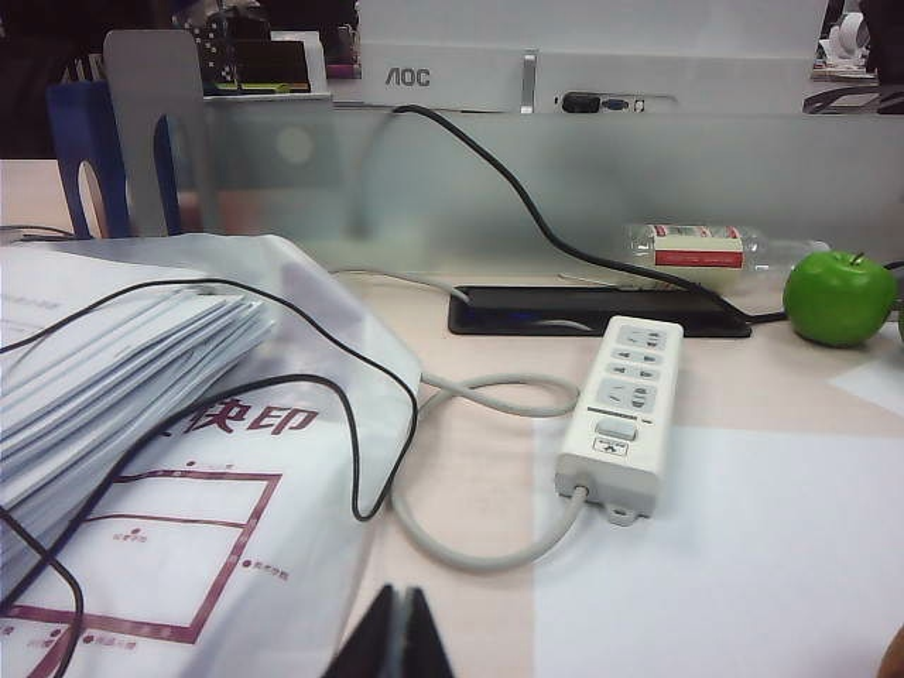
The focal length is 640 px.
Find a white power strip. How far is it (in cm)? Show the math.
Location: (613, 451)
Endpoints: (576, 410), (668, 428)
Apparent size = √((668 − 576)² + (428 − 410)²) = 94 px
Physical size ≈ 5.4 cm
Distance from the camera = focal length × physical size ÷ apparent size = 640 × 5.4 ÷ 94 = 36.8 cm
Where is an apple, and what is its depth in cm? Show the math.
Location: (839, 293)
Endpoints: (840, 252), (840, 346)
Apparent size = 346 − 252 = 94 px
Physical size ≈ 7.8 cm
Distance from the camera = focal length × physical size ÷ apparent size = 640 × 7.8 ÷ 94 = 53.1 cm
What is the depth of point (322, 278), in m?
0.479
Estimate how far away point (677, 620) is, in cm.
29.3
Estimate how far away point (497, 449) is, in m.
0.409
